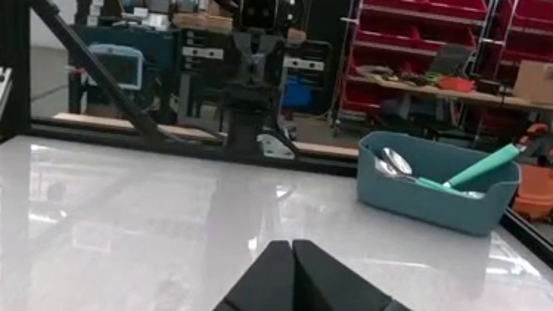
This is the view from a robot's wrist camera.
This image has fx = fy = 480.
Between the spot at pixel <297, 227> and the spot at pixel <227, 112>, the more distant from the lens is the spot at pixel <227, 112>.
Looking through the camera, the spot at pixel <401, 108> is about 128.4 in away.
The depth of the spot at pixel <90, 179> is 22.9 in.
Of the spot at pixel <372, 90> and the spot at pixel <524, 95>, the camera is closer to the spot at pixel <524, 95>.
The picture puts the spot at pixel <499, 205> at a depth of 23.0 in.
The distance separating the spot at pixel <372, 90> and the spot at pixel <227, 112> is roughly 120.1 in.
